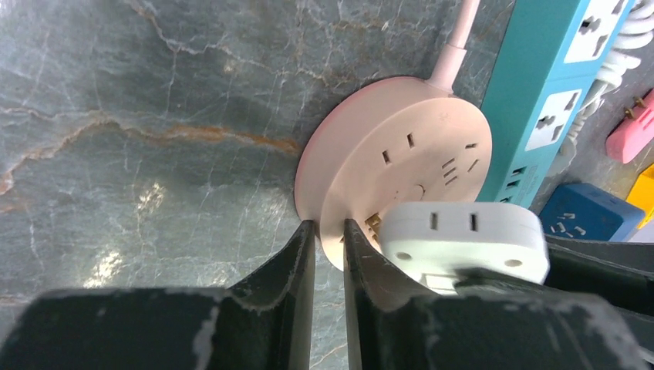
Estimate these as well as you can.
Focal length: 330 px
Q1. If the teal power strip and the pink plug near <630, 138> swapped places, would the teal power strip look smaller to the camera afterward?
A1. yes

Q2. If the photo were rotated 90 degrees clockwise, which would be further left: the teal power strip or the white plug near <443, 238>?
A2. the white plug

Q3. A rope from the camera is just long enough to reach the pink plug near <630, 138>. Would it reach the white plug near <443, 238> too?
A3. yes

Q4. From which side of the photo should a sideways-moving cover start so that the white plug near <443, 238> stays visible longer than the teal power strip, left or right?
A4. right

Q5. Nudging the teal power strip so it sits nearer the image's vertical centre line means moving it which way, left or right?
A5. left

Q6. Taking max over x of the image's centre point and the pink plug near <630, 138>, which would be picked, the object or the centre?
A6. the object

